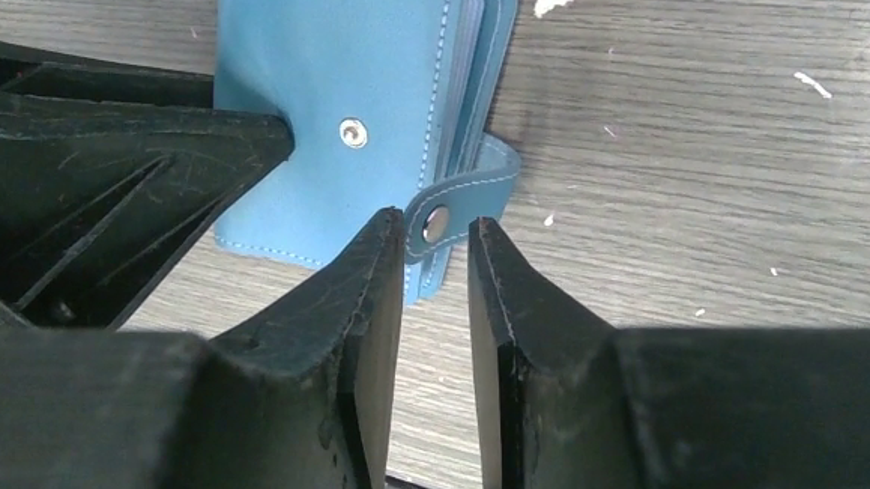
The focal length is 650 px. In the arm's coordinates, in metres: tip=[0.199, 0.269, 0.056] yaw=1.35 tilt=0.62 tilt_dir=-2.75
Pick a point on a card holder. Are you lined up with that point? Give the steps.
Card holder: pixel (365, 30)
Going straight down, the gripper lands at: (460, 201)
Offset right in the picture ~ -0.029 m
Offset up in the picture ~ 0.040 m
Picture right, in the arm's axes = (cos(yaw), sin(yaw)) = (cos(1.35), sin(1.35)) = (0.219, 0.976)
Picture up, in the arm's axes = (-sin(yaw), cos(yaw)) = (-0.976, 0.219)
Move = offset right * picture right + offset up * picture up = -0.029 * (0.219, 0.976) + 0.040 * (-0.976, 0.219) = (-0.045, -0.020) m
Target = tip + move = (0.199, 0.269) + (-0.045, -0.020) = (0.154, 0.249) m
Distance to move = sqrt((-0.045)**2 + (-0.020)**2) = 0.049 m
Lined up (within 0.02 m)? 0.049 >= 0.02, so no
